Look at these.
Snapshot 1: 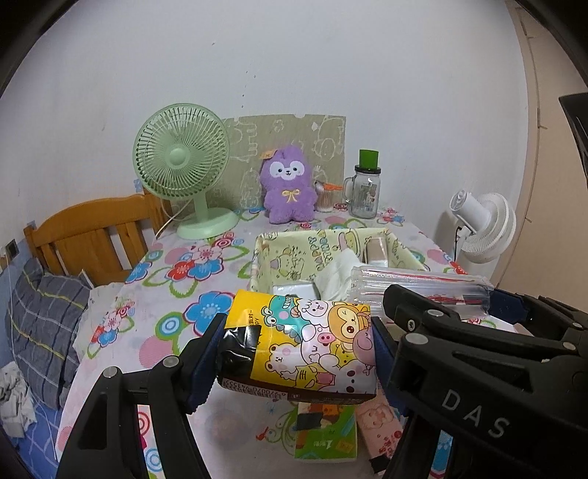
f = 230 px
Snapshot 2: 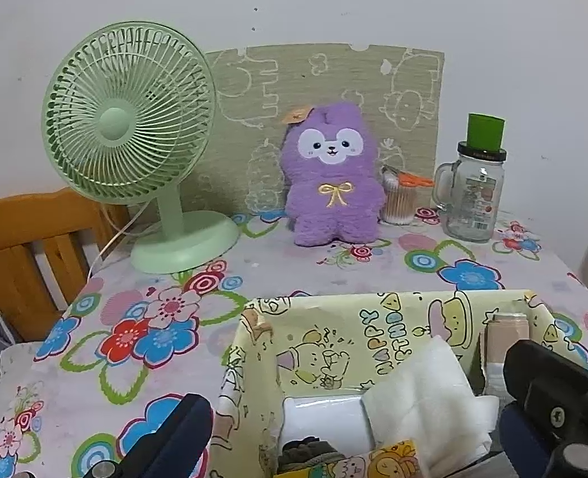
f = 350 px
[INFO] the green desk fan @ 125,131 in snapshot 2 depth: 32 centimeters.
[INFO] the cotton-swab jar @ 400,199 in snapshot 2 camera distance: 50 centimeters.
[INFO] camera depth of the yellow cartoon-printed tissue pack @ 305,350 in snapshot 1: 9 centimeters.
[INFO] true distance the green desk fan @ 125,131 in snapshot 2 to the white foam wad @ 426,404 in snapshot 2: 36 centimeters.
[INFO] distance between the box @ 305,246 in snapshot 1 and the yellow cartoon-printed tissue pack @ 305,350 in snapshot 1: 23 centimeters.
